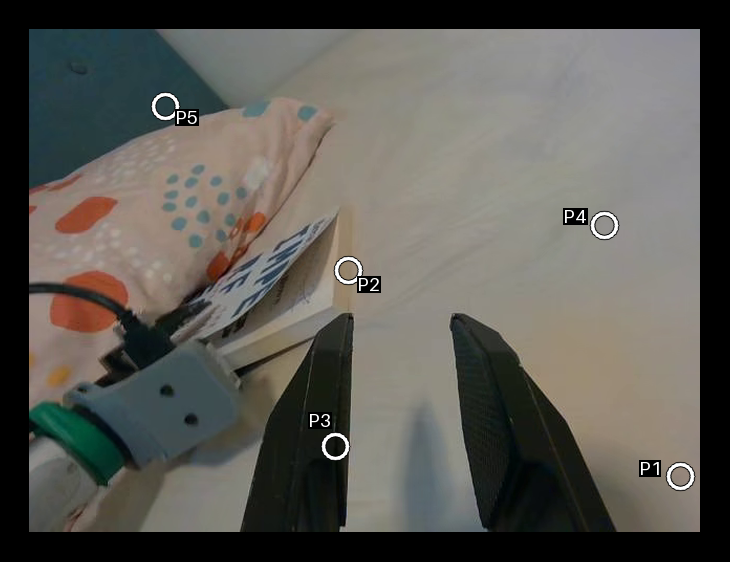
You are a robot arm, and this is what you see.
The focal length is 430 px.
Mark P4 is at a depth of twenty centimetres.
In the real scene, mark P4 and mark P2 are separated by seventeen centimetres, point to point.
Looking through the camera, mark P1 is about twelve centimetres away.
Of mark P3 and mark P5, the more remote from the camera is mark P5.
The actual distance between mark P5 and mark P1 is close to ninety-six centimetres.
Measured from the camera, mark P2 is thirty-one centimetres away.
